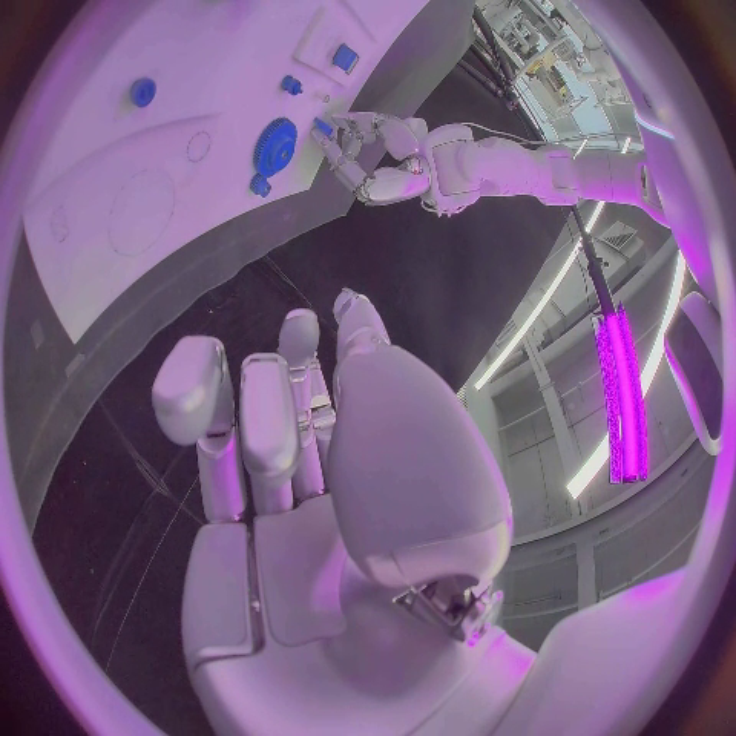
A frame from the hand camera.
The gear @ (276, 146) lies at a distance from the point at (308, 252) of about 933 millimeters.
Looking through the camera, the gear @ (276, 146) is about 163 millimeters away.
The distance from the point at (494, 204) to the point at (523, 256) is 359 millimeters.
Going straight from the point at (491, 255) to the point at (201, 174) covers 1350 millimeters.
The point at (523, 256) sits deeper in the scene than the point at (201, 174), by 886 millimeters.
From where the picture was taken, the point at (494, 204) is about 876 millimeters away.
The point at (509, 442) appears at a camera distance of 2439 millimeters.
